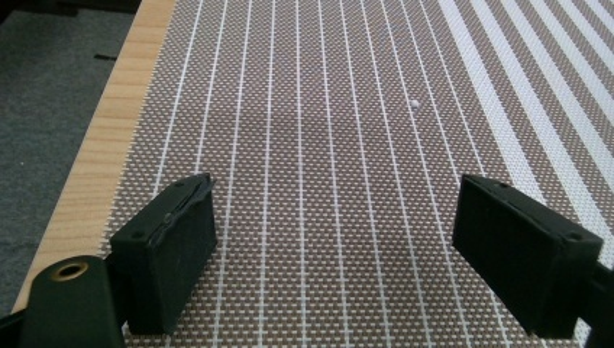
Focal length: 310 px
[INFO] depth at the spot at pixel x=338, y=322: 9.8 cm
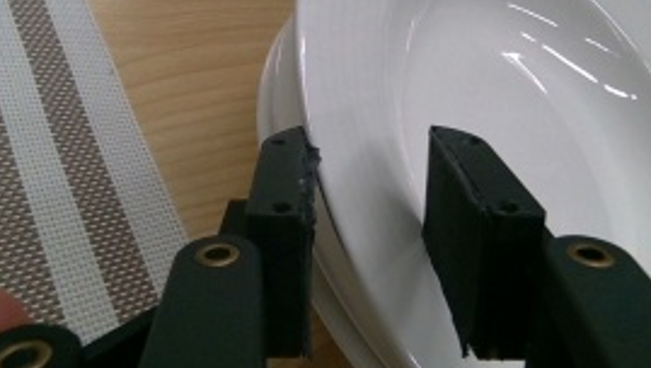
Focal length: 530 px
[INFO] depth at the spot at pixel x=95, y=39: 17.6 cm
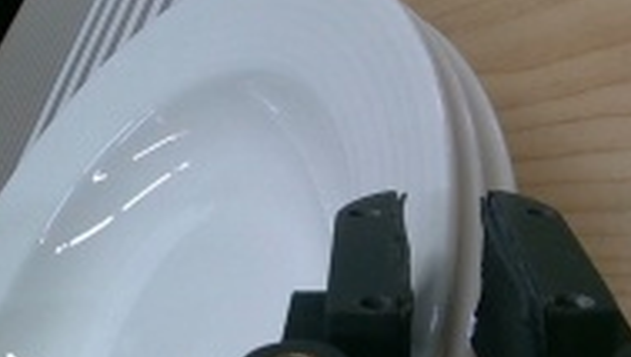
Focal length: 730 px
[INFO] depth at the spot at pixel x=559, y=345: 7.1 cm
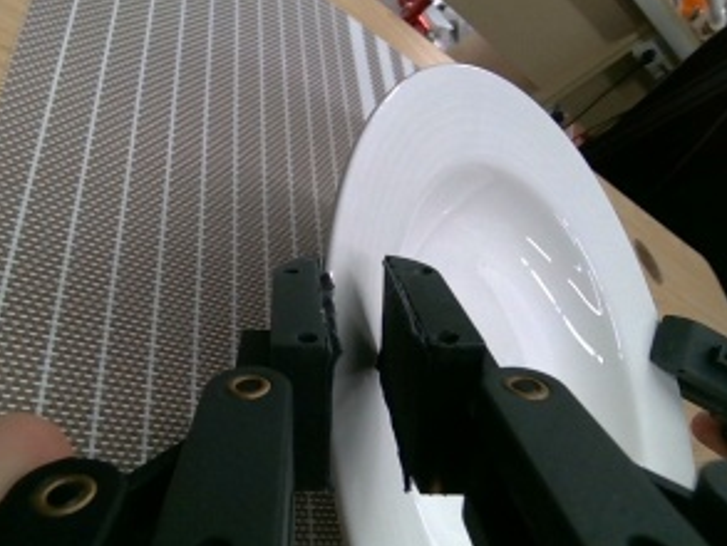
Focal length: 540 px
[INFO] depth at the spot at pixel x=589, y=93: 188.1 cm
